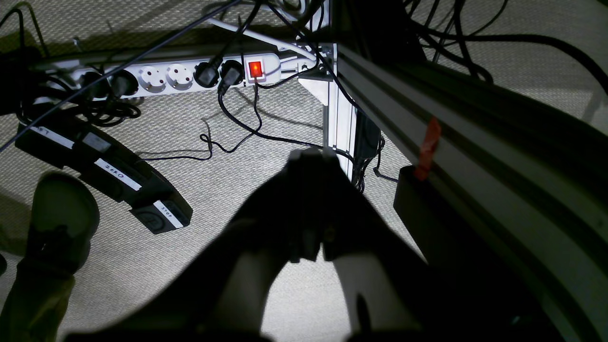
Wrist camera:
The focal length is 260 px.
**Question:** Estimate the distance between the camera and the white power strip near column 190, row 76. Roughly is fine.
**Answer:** Maybe 18 inches.

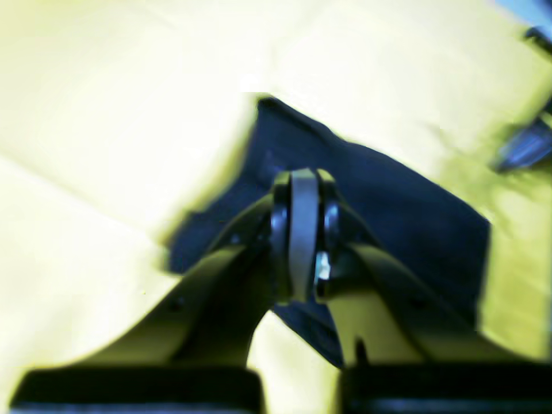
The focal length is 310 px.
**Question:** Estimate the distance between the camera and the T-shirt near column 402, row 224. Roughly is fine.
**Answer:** Maybe 12 inches.

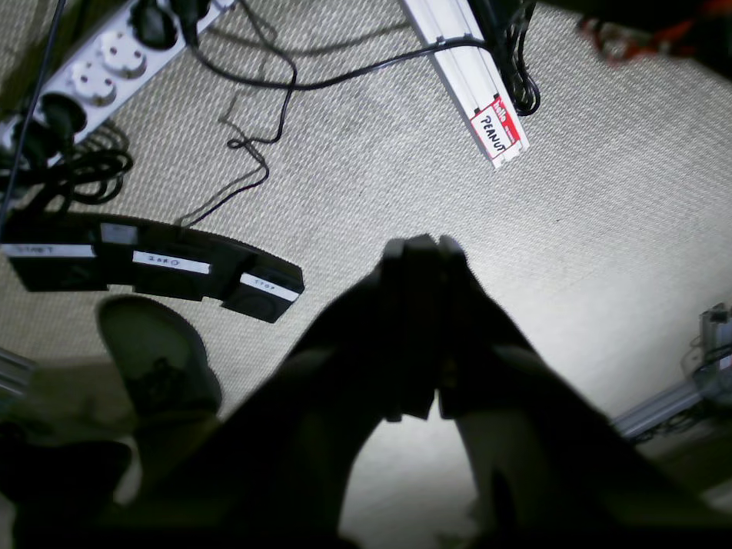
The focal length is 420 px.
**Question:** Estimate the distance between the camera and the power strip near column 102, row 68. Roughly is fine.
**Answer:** Maybe 20 inches.

